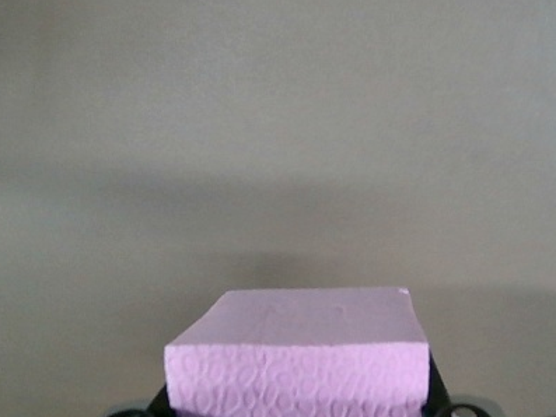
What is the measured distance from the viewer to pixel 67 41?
0.317 meters

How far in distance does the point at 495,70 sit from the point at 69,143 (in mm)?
239

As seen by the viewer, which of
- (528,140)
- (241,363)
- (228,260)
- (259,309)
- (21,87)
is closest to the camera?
(241,363)

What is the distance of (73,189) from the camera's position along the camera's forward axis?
1.075 ft

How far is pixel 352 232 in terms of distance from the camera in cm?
28.3

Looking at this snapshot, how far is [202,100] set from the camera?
298 mm

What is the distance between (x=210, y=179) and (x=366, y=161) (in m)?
0.086

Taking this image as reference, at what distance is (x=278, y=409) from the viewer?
0.117 metres

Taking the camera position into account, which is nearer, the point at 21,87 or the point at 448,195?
the point at 448,195

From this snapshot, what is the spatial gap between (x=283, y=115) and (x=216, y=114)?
3.8cm

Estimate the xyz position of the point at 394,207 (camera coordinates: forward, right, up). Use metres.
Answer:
(0.275, 0.060, 0.000)

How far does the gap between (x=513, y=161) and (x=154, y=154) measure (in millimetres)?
192

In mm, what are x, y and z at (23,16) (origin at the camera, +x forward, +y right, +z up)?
(322, -146, 111)

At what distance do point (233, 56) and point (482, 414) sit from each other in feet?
0.744

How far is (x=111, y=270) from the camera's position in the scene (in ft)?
1.072

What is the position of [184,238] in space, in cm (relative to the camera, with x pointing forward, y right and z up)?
(31.1, -5.1, -1.6)

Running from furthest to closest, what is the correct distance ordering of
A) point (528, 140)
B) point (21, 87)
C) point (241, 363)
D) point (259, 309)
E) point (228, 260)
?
point (21, 87), point (228, 260), point (528, 140), point (259, 309), point (241, 363)

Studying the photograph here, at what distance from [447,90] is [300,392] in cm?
19.2

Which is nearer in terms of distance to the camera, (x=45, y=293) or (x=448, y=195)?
(x=448, y=195)

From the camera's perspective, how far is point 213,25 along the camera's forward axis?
29.1 cm

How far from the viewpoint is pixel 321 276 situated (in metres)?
0.291

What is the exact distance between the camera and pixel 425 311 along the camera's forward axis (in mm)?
277

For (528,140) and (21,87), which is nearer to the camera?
(528,140)
